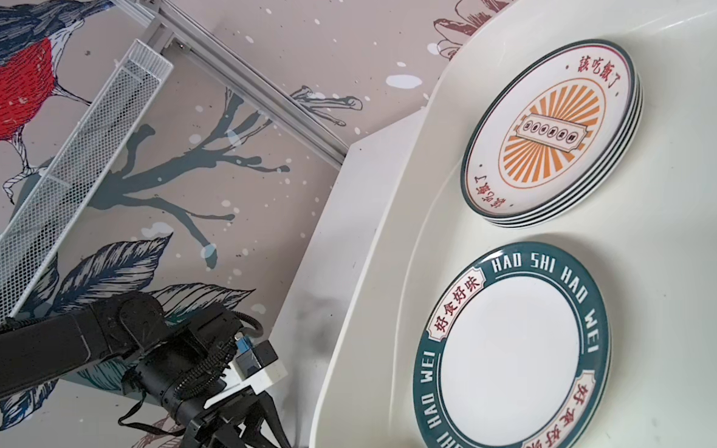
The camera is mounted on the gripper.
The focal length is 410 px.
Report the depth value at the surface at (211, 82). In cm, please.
Somewhere near 82.8 centimetres.

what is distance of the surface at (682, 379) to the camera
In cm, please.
Approximately 20.7 centimetres.

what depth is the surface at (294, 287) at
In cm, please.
Somewhere near 76.4 centimetres.

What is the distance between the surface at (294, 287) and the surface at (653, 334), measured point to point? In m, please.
Roughly 0.612 metres.

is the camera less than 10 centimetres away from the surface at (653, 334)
No.

